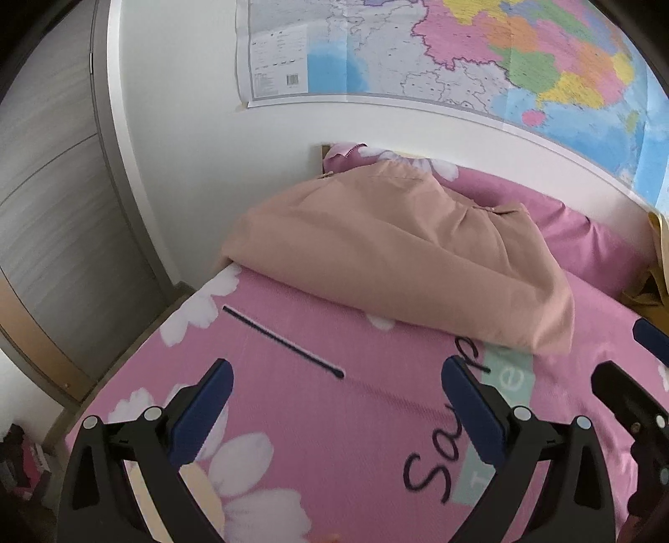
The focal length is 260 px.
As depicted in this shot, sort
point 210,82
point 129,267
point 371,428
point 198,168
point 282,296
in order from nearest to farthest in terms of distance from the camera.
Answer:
point 371,428 → point 282,296 → point 210,82 → point 198,168 → point 129,267

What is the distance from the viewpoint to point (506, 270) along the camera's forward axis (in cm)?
18.0

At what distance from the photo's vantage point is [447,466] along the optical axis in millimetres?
121

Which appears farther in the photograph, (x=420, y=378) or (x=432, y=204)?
(x=432, y=204)

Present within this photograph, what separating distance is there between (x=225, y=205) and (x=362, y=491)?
69.1 centimetres

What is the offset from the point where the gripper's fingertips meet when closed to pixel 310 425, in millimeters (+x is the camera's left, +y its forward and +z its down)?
(15, 16, 52)

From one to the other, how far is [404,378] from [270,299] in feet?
0.429

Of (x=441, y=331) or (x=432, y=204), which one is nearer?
(x=441, y=331)

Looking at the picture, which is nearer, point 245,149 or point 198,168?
point 245,149

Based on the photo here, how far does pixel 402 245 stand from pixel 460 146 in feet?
0.792

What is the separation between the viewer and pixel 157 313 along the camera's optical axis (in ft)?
3.535

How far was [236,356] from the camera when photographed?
183 millimetres

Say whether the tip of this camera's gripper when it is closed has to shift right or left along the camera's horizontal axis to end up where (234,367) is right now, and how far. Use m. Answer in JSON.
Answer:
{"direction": "left", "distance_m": 0.074}

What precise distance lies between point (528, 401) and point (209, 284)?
0.991 ft

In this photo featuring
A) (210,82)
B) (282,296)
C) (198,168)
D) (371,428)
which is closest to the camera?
(371,428)

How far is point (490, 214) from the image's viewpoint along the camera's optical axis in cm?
25.3

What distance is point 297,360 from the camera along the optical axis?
0.593 ft

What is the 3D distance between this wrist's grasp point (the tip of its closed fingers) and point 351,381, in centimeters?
5.0

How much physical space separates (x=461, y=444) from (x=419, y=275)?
12.2 cm

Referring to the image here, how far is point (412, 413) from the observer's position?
150 millimetres

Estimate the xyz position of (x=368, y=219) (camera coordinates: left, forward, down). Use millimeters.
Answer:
(-29, 215, -57)

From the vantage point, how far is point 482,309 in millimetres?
161

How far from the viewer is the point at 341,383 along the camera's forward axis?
16.8 centimetres

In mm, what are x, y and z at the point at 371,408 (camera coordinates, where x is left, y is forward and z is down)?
(-23, 155, 79)

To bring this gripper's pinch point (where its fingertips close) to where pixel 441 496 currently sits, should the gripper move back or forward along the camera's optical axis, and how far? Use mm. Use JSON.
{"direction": "back", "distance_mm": 23}

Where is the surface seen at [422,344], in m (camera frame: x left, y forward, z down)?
(-0.067, 0.188, 0.044)

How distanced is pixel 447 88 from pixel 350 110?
15.7 cm
